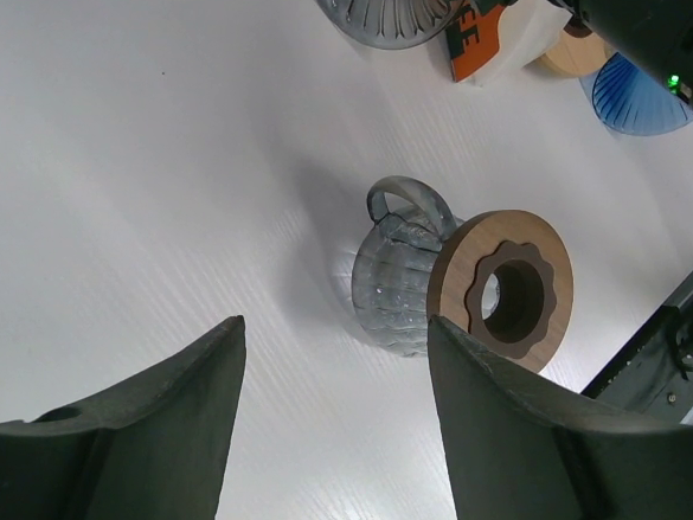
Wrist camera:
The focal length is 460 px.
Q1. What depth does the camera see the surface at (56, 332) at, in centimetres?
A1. 25.2 cm

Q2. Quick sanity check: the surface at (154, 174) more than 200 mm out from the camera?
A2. yes

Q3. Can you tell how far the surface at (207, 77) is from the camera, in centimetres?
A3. 28.0 cm

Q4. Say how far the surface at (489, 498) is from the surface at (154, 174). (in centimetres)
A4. 24.8 cm

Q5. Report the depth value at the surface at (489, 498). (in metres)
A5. 0.089 m

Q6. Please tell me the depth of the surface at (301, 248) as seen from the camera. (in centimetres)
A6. 31.3 cm

